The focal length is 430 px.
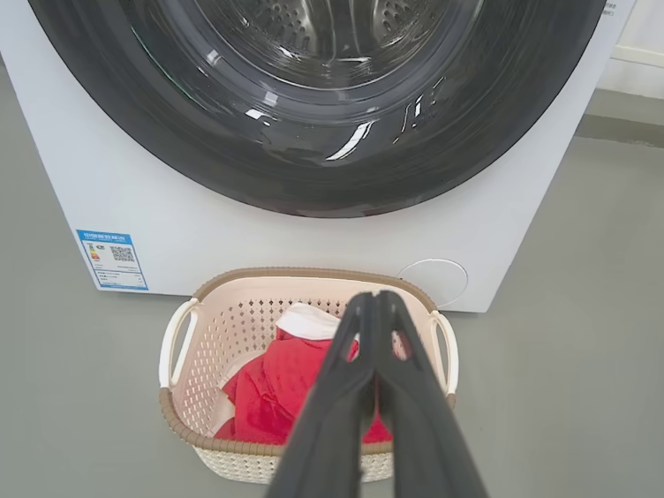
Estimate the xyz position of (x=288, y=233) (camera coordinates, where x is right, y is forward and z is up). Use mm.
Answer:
(-55, 571, 19)

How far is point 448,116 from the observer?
0.43 metres

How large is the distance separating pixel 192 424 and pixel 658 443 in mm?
606

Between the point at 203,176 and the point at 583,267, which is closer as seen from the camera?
the point at 203,176

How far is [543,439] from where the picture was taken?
1.763 feet

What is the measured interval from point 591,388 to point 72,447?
0.69m

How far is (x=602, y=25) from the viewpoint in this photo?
0.39 metres

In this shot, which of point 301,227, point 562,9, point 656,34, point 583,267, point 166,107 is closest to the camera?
point 562,9

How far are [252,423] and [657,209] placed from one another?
1.10 meters

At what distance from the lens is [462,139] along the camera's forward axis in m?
0.43

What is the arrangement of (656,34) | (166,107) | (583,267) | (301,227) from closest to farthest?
1. (166,107)
2. (301,227)
3. (583,267)
4. (656,34)

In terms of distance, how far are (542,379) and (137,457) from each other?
1.809ft

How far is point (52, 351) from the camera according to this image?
0.61 metres

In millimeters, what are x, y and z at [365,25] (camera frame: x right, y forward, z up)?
(36, 449, 231)

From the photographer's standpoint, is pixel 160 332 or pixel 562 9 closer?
pixel 562 9

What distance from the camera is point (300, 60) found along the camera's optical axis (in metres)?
0.48

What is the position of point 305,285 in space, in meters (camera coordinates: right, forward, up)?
(-0.031, 0.557, -0.048)

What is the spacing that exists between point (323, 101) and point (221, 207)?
0.586 feet

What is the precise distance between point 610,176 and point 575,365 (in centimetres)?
72.7

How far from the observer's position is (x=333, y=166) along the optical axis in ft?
1.54

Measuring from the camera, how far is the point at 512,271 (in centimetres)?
78.3

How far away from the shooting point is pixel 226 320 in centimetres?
55.2
